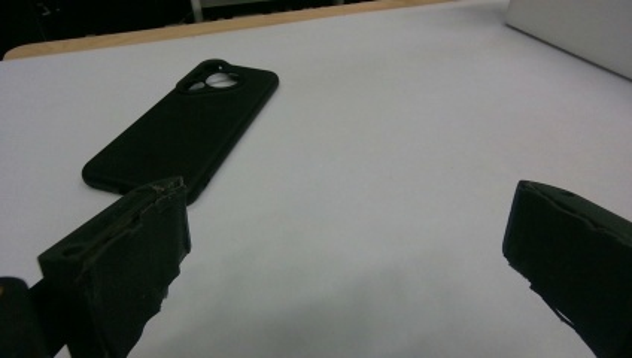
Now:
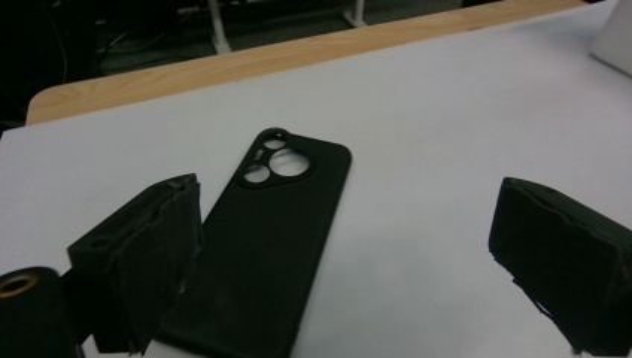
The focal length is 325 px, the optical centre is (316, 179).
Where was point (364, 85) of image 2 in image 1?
[302, 39]
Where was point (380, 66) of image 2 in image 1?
[320, 28]
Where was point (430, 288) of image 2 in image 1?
[326, 158]
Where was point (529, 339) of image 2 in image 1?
[402, 187]
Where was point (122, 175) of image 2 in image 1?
[80, 91]
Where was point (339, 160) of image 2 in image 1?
[266, 79]
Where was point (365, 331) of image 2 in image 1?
[266, 182]
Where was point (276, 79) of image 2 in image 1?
[226, 35]
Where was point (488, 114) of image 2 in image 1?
[405, 58]
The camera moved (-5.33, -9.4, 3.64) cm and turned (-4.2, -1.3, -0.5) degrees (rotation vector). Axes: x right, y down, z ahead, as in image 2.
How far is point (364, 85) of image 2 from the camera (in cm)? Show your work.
Same point in image 1: (302, 39)
Lens distortion: small
Corrected for the turn = (302, 39) rotated by (4.2, 1.3, 0.5) degrees = (310, 10)
Parallax in y = 10 - 85 = -75 px
Pixels from centre = 10 - 179 = -169 px
Depth = (focal length * move down - pixels from centre * move ahead) / parallax = (325 * (-9.4) - (-169) * 3.64) / (-75) = (-3055 - (-615.16)) / (-75) = -2439.84 / (-75) = 32.5 cm
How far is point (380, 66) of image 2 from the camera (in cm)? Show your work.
Same point in image 1: (320, 28)
Lens distortion: small
Corrected for the turn = (320, 28) rotated by (4.2, 1.3, 0.5) degrees = (329, -2)
Parallax in y = -2 - 66 = -68 px
Pixels from centre = -2 - 179 = -181 px
Depth = (focal length * move down - pixels from centre * move ahead) / parallax = (325 * (-9.4) - (-181) * 3.64) / (-68) = (-3055 - (-658.84)) / (-68) = -2396.16 / (-68) = 35.2 cm
